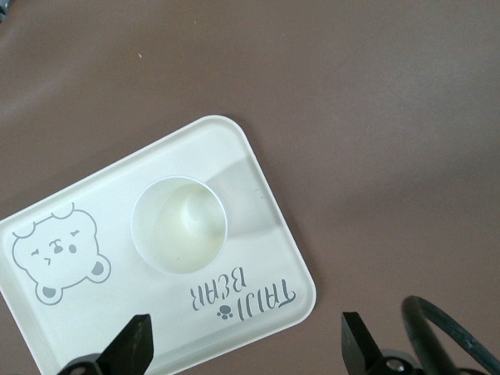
[request] Seen from the camera, would moving rightward make the gripper's sideways miss of the white cup worse?
[reply] yes
[request] Should the camera pan right to bring the tray at pixel column 76, row 278 to the centre of the shot?
[reply] no
[request] If the goal is to get the tray at pixel column 76, row 278 farther from the photo's vertical midline, should I tap its left or right side?
[reply] right
[request] Seen from the wrist camera, should the robot steer its gripper right or left to approach the white cup?
[reply] left
